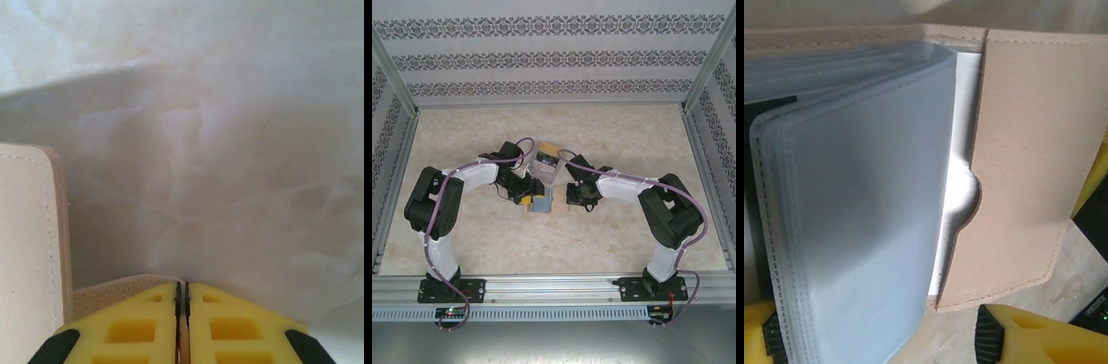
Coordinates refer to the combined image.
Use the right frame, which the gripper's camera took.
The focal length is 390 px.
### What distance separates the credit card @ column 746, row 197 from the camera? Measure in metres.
around 0.070 m

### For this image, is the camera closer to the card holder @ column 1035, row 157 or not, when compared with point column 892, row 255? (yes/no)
no

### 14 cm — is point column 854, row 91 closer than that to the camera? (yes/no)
yes

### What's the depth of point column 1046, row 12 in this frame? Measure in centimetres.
around 14.2 cm

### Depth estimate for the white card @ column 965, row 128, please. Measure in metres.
around 0.121 m

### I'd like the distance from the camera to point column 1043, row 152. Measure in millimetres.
around 136 mm

